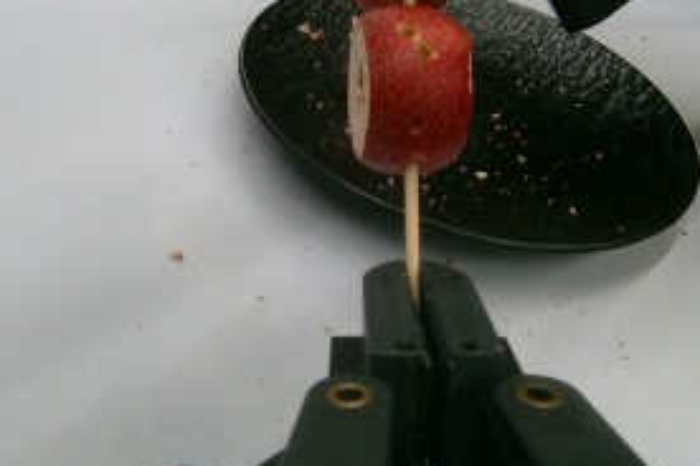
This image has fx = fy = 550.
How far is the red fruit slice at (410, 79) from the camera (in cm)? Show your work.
Actual size ≈ 2.5 cm
Opposite edges: (410, 8), (410, 163)
Size in the image = 163 − 8 = 155 px
Distance from the camera = focal length × actual size ÷ size in the image = 550 × 2.5 ÷ 155 = 8.9 cm
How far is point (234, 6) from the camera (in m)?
0.305
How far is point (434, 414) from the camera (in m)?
0.082
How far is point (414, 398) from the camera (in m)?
0.079
